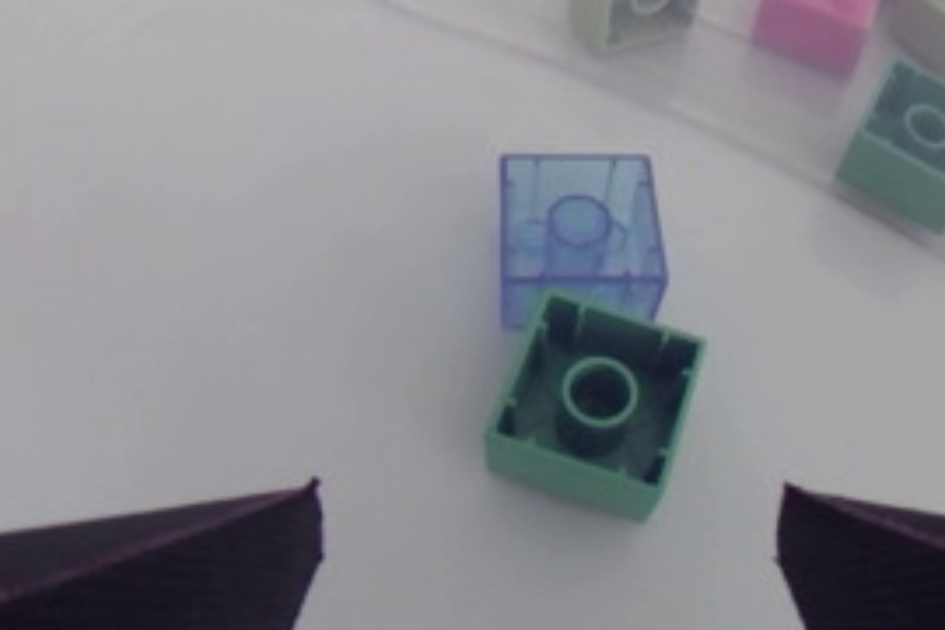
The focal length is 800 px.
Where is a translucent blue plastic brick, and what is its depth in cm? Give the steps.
Location: (589, 239)
Endpoints: (498, 245), (663, 245)
Size in the image = 663 - 498 = 165 px
Real size ~ 3.2 cm
Distance from the camera = focal length * real size / size in the image = 800 * 3.2 / 165 = 15.5 cm
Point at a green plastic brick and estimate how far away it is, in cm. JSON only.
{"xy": [600, 414], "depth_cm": 14.6}
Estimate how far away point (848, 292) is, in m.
0.18
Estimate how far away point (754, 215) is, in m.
0.19
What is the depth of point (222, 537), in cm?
7.5
